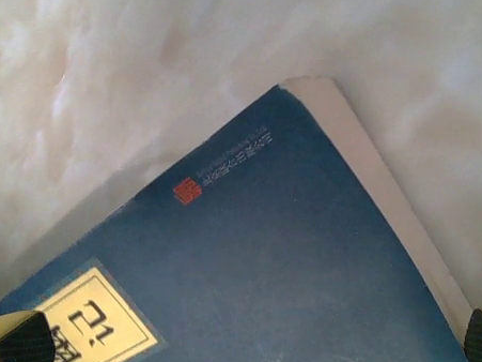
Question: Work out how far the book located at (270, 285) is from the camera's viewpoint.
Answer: ~0.10 m

